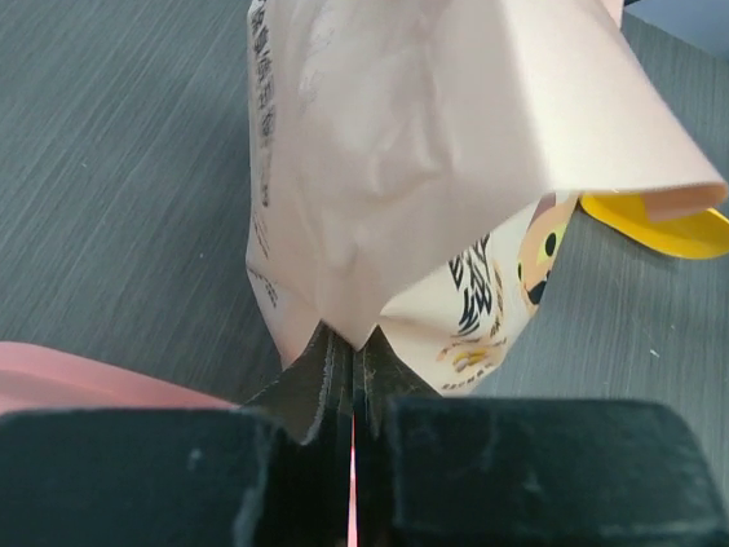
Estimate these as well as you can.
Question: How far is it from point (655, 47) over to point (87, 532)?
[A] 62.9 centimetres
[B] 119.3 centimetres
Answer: [A] 62.9 centimetres

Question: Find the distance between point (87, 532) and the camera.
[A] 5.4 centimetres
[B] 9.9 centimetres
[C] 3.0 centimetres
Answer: [C] 3.0 centimetres

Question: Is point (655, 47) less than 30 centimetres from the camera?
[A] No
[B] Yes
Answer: [A] No

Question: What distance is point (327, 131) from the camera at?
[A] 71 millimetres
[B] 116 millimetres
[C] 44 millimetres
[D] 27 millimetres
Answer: [B] 116 millimetres

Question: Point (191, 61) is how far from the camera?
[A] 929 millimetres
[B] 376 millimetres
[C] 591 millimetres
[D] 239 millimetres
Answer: [B] 376 millimetres

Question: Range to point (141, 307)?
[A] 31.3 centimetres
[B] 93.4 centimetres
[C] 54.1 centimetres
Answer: [A] 31.3 centimetres

